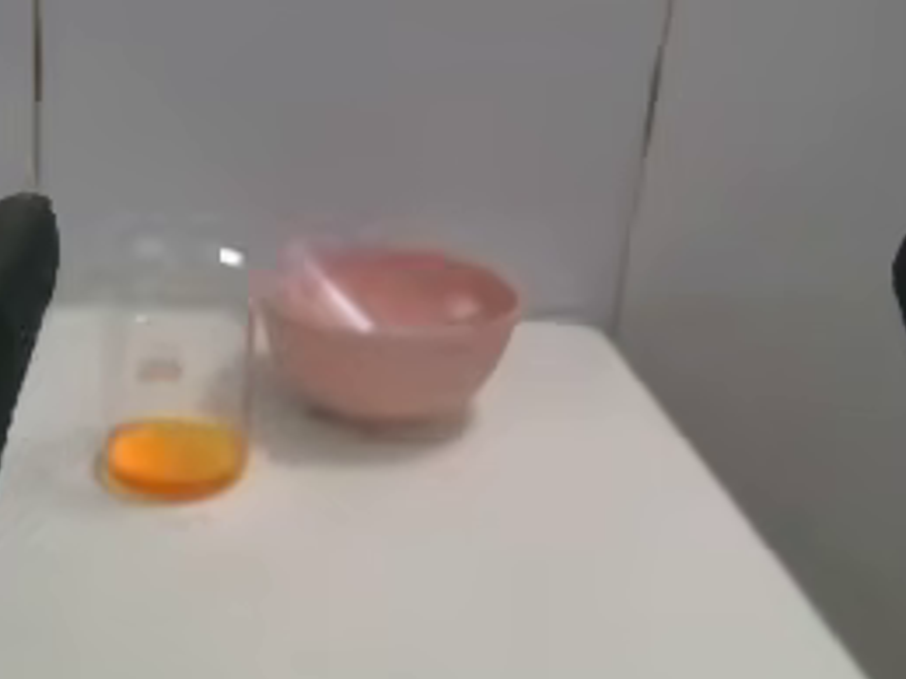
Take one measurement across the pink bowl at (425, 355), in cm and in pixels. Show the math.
Real size ≈ 12.7 cm
Opposite edges: (267, 334), (508, 334)
Apparent size = 508 - 267 = 241 px
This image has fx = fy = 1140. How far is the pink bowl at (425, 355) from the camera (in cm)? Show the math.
Distance = focal length · real size / apparent size = 1140 · 12.7 / 241 = 60.1 cm
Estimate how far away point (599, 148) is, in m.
0.772
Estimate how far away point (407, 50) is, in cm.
73.0
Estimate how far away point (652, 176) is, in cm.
78.0
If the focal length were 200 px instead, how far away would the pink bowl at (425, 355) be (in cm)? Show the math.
Distance = focal length · real size / apparent size = 200 · 12.7 / 241 = 10.5 cm
